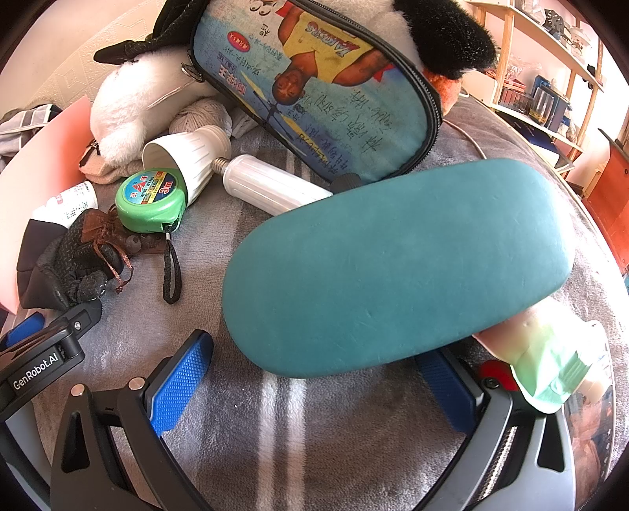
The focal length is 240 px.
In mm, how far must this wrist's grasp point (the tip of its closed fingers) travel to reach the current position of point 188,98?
181

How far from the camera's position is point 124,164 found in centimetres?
12.6

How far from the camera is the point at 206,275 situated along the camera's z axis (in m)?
0.102

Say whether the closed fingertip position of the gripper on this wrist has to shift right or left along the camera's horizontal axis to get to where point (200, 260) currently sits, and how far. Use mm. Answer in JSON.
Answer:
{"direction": "left", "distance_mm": 54}

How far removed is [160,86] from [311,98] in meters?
0.112

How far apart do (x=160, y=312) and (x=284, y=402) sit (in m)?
0.067

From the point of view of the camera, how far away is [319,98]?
9.2cm

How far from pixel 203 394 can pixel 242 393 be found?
0.054 feet

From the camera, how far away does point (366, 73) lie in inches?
2.96

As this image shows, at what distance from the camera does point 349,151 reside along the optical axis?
0.106m

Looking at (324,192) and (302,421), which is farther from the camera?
(324,192)

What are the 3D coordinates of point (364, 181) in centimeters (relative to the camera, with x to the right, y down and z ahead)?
(2.6, -4.0, 11.2)

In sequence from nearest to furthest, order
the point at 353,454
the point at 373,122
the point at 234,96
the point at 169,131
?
the point at 353,454, the point at 373,122, the point at 234,96, the point at 169,131

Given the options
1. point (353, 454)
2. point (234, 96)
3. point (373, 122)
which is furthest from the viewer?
point (234, 96)

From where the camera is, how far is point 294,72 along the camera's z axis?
3.43 inches

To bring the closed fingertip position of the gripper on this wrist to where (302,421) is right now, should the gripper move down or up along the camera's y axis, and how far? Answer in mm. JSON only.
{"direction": "down", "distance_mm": 21}

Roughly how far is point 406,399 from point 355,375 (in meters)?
0.023

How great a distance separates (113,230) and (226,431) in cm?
11.8

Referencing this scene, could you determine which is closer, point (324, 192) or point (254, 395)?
point (254, 395)

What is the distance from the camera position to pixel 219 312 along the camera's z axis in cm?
9.4

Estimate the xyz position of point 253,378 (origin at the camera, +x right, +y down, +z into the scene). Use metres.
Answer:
(-0.022, 0.043, 0.081)

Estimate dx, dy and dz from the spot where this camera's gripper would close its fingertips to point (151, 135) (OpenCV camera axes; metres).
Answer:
(-0.118, -0.129, 0.001)

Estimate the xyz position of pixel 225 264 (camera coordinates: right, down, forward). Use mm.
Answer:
(-39, 1, 104)

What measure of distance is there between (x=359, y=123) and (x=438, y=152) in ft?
0.430

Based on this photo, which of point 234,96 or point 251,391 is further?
point 234,96

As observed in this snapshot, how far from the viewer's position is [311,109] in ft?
0.323

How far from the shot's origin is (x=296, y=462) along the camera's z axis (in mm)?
64
